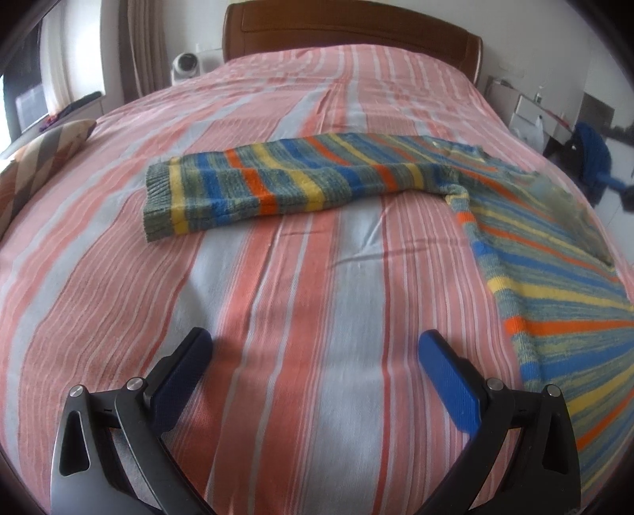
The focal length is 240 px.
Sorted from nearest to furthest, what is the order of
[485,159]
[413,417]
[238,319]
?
[413,417]
[238,319]
[485,159]

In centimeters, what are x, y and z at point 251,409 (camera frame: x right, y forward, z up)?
(-2.3, 7.4, -5.3)

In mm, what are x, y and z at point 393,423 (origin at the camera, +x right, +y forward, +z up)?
(29, 72, -59)

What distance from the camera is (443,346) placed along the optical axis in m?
0.079

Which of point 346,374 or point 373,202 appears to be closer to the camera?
point 346,374

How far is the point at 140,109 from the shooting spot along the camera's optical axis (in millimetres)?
392

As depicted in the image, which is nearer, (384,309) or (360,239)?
(384,309)

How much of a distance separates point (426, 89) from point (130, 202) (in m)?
1.297

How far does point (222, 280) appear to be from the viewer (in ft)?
0.361

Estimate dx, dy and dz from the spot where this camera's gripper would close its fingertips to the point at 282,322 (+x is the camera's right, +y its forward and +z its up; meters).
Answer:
(-0.013, -0.032, 0.010)

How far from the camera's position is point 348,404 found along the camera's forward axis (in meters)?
0.077

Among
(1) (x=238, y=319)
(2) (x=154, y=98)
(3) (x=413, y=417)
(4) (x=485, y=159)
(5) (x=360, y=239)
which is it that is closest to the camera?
(3) (x=413, y=417)

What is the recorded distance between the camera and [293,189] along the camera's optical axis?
5.60 inches

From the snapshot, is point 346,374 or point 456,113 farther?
point 456,113

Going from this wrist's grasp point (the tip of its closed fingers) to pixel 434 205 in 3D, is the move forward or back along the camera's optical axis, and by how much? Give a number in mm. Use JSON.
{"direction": "forward", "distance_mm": 34}

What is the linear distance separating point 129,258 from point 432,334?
160mm

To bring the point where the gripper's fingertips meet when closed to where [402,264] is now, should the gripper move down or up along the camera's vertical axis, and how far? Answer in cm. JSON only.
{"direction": "up", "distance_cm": 3.3}

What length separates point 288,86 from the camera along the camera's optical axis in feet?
1.533

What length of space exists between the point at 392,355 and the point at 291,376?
1.62 inches

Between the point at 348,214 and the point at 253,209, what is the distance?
5.7 cm

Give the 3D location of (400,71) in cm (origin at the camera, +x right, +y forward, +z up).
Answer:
(45.9, 94.2, 102.0)

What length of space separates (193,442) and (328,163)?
0.199m

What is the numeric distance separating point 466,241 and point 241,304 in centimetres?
14.2

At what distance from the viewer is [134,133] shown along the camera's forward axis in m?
0.258

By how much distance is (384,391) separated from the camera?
0.080 m

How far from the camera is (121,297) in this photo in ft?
0.311

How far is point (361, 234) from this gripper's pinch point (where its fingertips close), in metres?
0.057
